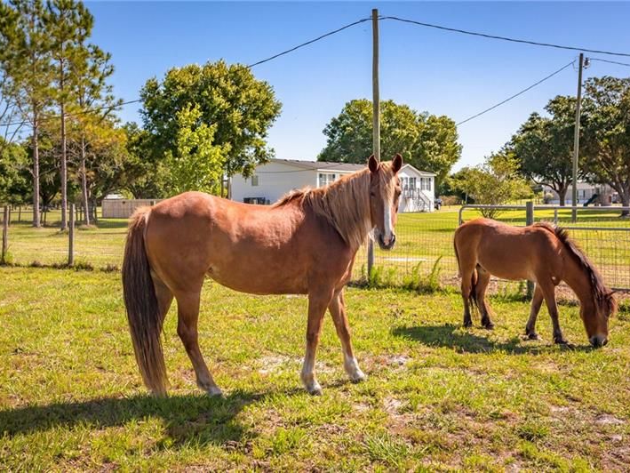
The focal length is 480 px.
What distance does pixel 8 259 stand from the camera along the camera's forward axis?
12502 mm

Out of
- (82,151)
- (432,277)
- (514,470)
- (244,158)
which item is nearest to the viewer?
(514,470)

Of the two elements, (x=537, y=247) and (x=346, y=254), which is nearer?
(x=346, y=254)

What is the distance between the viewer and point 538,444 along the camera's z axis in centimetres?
336

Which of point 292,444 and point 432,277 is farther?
point 432,277

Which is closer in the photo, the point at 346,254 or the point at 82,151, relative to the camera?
the point at 346,254

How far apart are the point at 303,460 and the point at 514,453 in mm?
1434

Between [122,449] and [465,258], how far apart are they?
5.19m

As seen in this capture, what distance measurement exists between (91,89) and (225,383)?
27949 millimetres

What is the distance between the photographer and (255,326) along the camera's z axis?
6.43 meters

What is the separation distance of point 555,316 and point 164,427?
466 centimetres

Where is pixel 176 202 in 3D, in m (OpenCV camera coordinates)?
(-1.23, -0.30, 4.23)

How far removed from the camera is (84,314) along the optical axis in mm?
7117

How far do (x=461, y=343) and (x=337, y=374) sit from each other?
6.16ft

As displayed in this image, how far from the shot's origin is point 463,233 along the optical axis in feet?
22.9

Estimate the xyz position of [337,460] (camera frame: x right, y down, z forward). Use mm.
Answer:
(146, 1466, 3145)

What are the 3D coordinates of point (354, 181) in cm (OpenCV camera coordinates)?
(37, -51, 448)

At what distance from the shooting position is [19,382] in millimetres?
4476

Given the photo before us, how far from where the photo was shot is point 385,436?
3450 mm

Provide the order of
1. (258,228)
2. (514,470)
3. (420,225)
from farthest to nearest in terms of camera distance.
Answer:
(420,225) > (258,228) > (514,470)

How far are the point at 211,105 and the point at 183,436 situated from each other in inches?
1224

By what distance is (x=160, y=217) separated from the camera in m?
4.15

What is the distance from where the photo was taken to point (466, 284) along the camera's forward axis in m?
6.86
